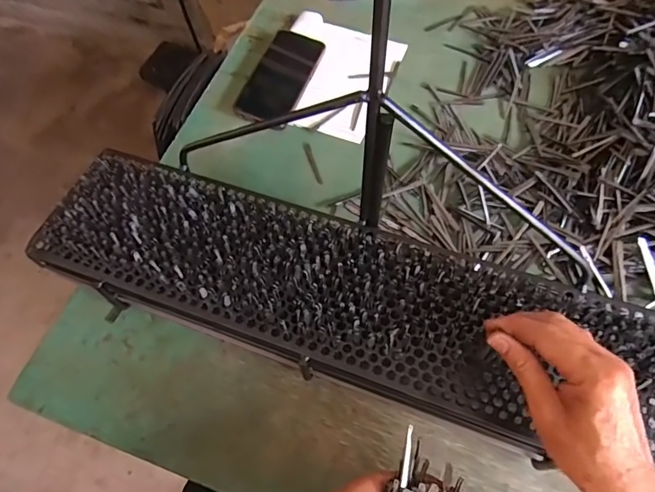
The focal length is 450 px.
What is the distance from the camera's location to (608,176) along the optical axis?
50.8 cm

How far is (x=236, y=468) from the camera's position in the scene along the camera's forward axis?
0.41 meters

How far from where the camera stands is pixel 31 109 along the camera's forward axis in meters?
1.56

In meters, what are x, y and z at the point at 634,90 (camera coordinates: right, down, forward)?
(0.370, -0.187, 0.538)

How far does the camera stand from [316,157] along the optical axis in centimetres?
57.1

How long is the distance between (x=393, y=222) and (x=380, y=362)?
0.626ft

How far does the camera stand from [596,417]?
0.26m

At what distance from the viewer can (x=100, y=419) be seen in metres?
0.43

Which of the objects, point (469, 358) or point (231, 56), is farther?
point (231, 56)

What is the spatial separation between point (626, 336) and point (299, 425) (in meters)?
0.29

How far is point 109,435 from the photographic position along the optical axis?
42.3cm

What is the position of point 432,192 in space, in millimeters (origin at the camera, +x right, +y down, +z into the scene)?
(126, -64, 535)

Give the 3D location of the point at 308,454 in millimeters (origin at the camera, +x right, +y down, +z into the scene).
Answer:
(-18, 191, 410)

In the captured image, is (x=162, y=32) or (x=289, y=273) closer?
(x=289, y=273)

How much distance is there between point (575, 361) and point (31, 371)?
0.49 meters

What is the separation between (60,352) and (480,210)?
0.48 metres

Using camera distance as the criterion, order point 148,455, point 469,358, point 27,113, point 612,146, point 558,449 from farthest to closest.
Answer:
1. point 27,113
2. point 612,146
3. point 148,455
4. point 469,358
5. point 558,449

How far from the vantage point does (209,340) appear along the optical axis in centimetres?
46.1

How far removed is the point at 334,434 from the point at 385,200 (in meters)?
0.27

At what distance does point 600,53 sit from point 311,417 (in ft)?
1.98

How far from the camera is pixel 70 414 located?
0.43m

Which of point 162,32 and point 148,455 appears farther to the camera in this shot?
point 162,32

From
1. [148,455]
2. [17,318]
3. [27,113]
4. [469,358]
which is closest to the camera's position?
[469,358]
